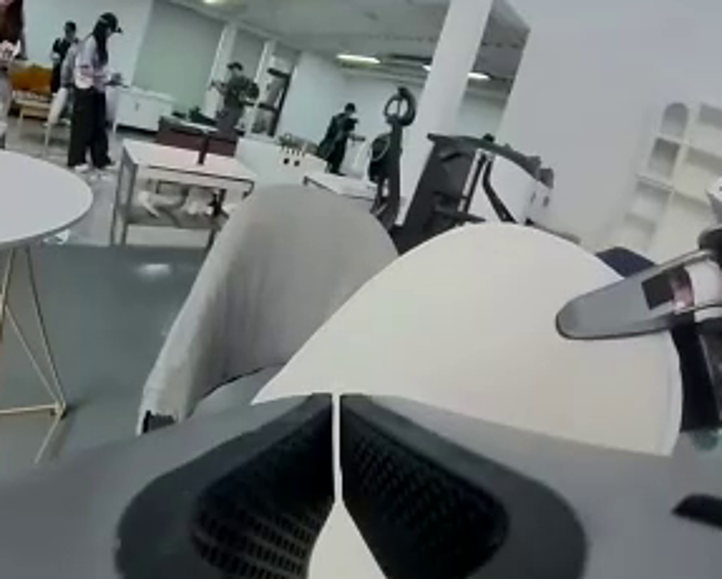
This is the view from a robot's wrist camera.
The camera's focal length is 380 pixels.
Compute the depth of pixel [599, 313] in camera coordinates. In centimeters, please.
It's about 21.8 centimeters away.
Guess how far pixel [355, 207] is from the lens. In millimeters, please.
It's roughly 570 millimeters from the lens.
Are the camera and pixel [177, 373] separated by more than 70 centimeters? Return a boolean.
False
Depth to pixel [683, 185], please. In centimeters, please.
215.6 centimeters, roughly.
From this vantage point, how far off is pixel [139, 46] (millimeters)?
Pixel [139, 46] sits about 4199 millimeters away.
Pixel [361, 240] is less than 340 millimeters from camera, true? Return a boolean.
False
